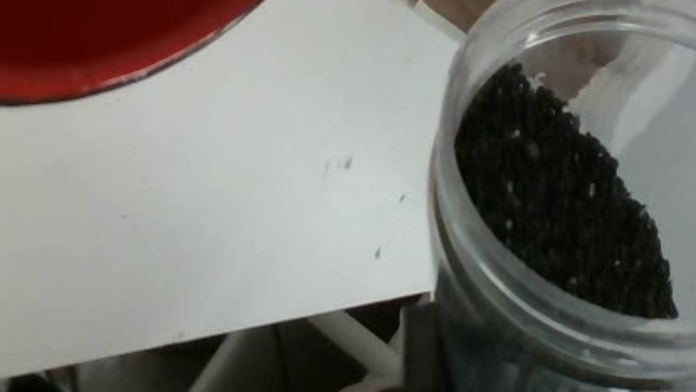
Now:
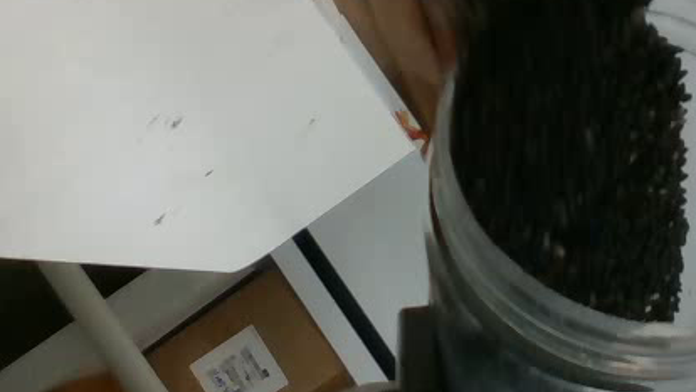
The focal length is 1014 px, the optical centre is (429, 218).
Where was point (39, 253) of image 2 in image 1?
[290, 313]
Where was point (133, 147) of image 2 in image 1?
[320, 196]
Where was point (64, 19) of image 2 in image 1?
[207, 108]
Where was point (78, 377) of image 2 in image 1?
out of view
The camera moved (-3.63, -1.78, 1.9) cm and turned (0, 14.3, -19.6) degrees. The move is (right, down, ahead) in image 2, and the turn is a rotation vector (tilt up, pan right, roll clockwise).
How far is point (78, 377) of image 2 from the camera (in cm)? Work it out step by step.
Match in image 1: out of view, so can't triangulate
Estimated depth ~ 127.5 cm
